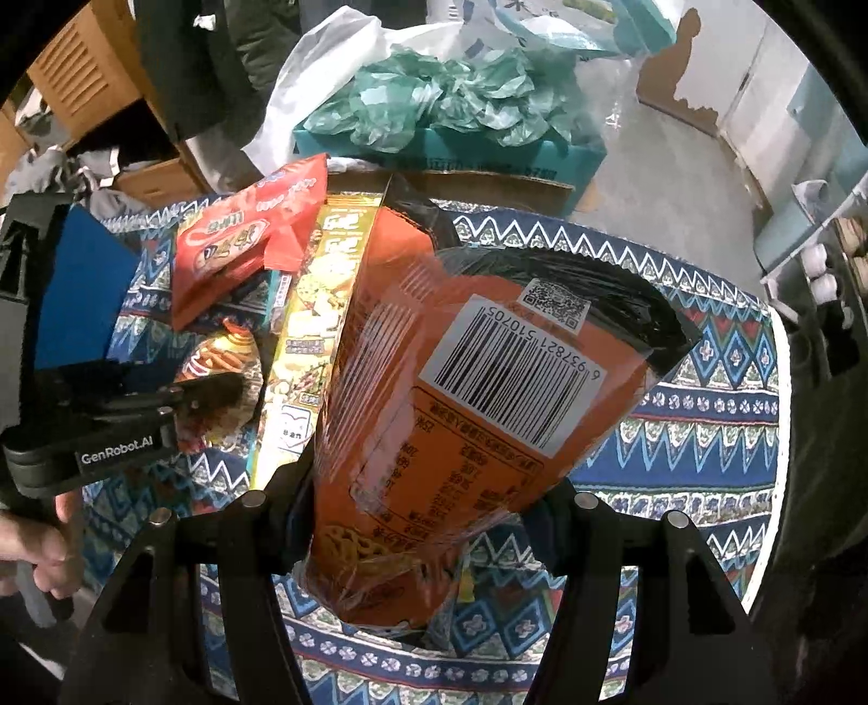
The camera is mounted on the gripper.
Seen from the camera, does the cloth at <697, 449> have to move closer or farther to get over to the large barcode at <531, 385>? closer
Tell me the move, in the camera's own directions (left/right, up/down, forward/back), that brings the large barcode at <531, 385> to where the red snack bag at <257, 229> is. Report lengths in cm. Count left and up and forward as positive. 13.1, 8.9, 13.2
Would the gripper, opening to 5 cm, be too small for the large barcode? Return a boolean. False
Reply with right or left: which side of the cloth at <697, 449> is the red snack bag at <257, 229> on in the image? left
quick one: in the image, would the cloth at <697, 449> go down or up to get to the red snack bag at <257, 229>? up
